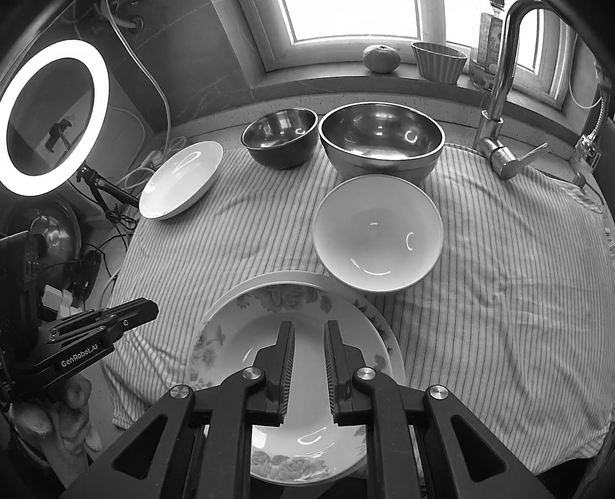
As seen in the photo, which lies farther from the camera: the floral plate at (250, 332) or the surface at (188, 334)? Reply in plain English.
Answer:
That would be the surface at (188, 334).
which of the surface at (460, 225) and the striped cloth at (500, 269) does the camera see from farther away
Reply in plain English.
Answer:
The surface at (460, 225).
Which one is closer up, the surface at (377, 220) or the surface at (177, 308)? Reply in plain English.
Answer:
Should be the surface at (377, 220).
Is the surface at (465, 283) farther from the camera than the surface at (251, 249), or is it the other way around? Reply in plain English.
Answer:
It's the surface at (251, 249).
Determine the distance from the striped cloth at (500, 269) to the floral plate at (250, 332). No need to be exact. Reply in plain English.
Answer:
Roughly 27 centimeters.
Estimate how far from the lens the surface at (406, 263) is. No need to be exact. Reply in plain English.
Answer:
19 centimeters.
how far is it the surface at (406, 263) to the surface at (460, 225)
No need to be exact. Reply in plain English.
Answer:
I get 11 centimeters.
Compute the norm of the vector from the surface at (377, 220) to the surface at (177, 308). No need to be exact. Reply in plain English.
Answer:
Best guess: 25 centimeters.
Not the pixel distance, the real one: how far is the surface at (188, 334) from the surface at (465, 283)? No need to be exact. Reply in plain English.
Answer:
31 centimeters
